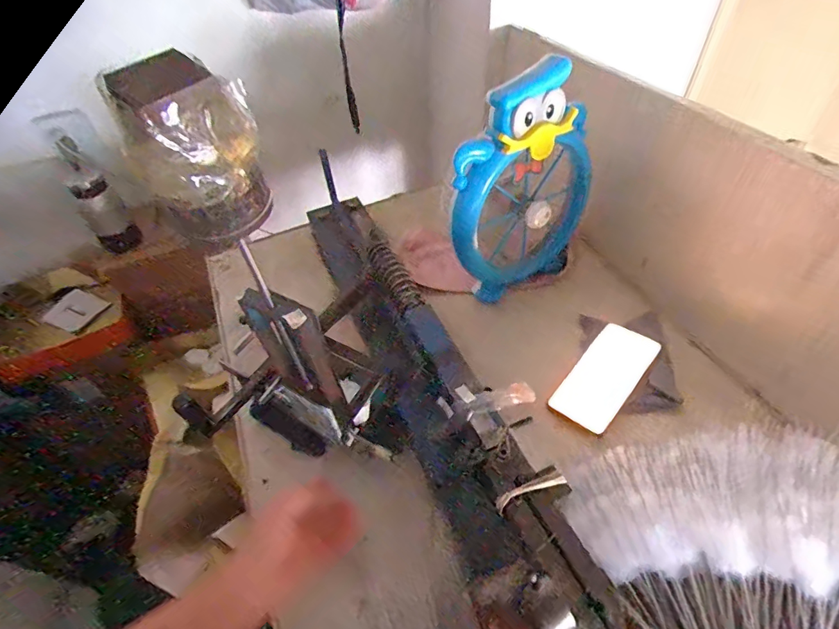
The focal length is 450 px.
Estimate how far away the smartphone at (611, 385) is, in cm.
57.7
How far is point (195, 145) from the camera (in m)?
0.210
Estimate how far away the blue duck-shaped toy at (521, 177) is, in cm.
61.8
